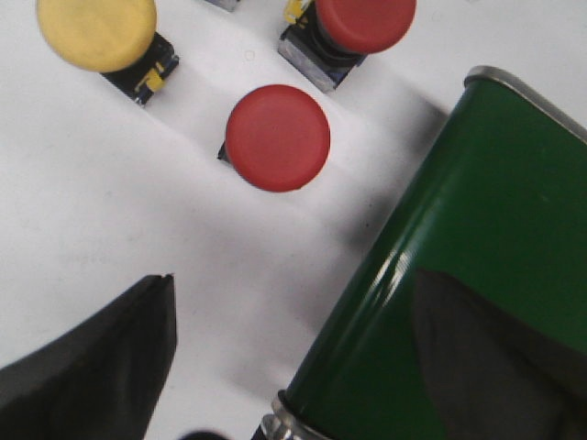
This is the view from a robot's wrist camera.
From the image, the width of the red button near <278, 130> is estimated at 3.8 cm.
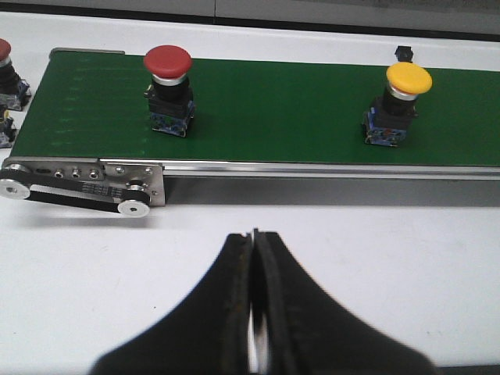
From the image, the width of the yellow button near <410, 78> is estimated at 3.8 cm.
